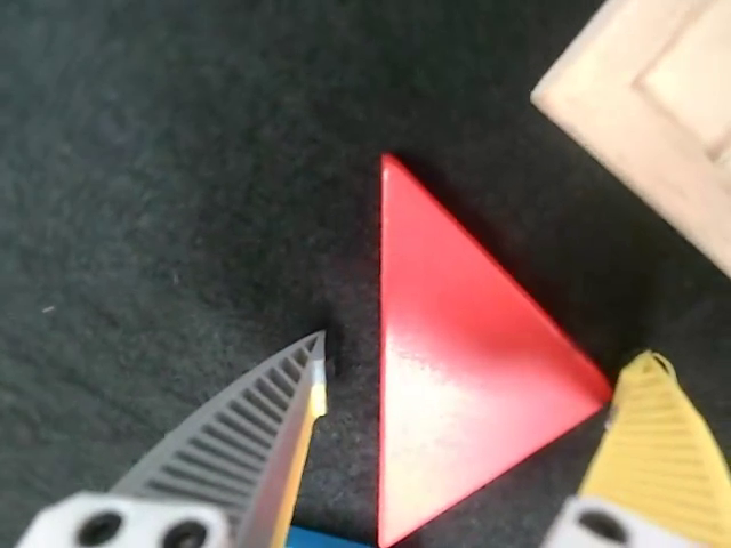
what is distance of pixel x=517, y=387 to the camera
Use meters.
I'd say 0.105 meters.
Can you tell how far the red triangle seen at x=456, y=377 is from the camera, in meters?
Close to 0.104 meters.
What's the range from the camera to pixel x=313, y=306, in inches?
Close to 4.1 inches.
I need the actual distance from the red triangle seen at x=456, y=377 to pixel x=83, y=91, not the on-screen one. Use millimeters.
It comes to 85 millimeters.
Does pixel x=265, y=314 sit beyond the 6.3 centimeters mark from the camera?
yes
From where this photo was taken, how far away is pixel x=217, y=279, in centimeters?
I'd estimate 10.1 centimeters.
